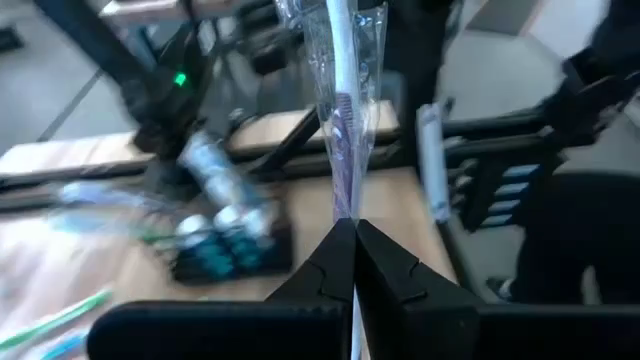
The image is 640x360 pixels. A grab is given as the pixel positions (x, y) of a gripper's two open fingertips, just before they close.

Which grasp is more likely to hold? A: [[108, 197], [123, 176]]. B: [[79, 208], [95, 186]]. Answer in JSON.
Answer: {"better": "B", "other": "misses"}

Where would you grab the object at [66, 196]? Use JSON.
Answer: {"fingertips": [[77, 207], [90, 185]]}

